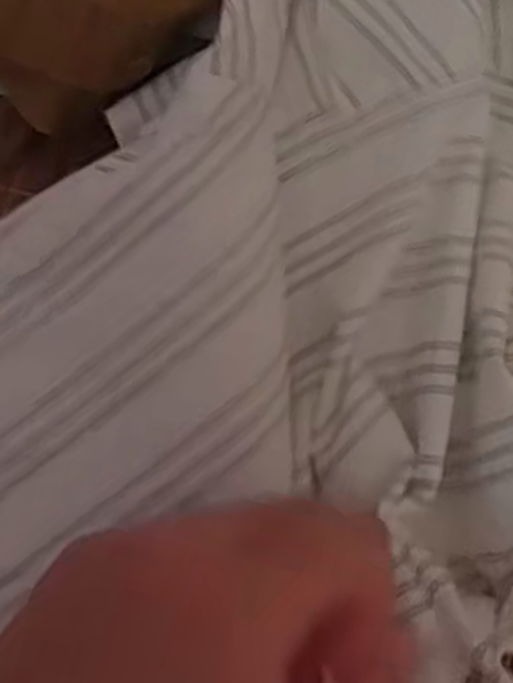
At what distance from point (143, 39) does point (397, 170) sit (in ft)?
0.359

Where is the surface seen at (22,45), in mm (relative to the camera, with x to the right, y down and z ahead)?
(-87, -109, 356)

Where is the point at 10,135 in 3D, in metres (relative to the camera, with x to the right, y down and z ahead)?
(-0.110, -0.093, 0.441)

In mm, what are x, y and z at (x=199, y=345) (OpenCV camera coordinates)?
(-18, 0, 327)

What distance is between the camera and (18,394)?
344mm

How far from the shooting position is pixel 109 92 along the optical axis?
0.370 meters

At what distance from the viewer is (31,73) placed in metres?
0.362

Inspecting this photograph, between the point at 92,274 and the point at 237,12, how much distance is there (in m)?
0.099

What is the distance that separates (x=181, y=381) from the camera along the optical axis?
330 mm

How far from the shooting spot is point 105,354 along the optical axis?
1.096 ft

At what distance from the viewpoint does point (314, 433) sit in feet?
1.185

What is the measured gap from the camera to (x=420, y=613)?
12.63 inches

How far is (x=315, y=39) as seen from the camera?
341 millimetres

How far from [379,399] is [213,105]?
0.122 m

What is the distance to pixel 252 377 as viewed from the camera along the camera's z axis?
33.1 centimetres
